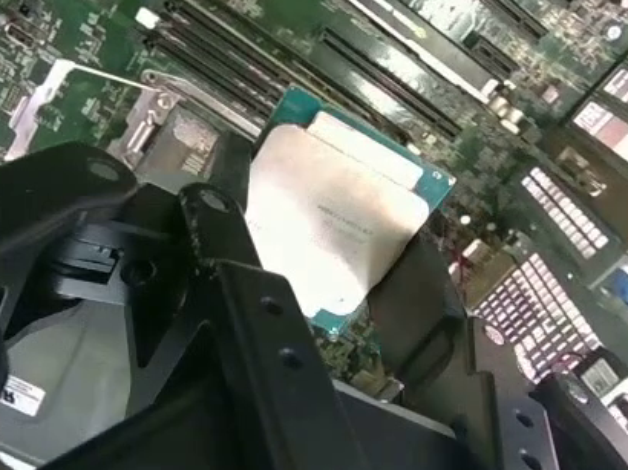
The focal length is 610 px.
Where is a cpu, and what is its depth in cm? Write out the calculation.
Pixel: (339, 224)
Endpoints: (250, 167), (397, 258)
Size in pixels = √((397 - 250)² + (258 - 167)²) = 173 px
Physical size ≈ 4.2 cm
Depth = focal length × physical size / size in pixels = 610 × 4.2 / 173 = 14.8 cm
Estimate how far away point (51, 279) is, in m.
0.100
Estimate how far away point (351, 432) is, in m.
0.071
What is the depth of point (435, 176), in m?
0.139
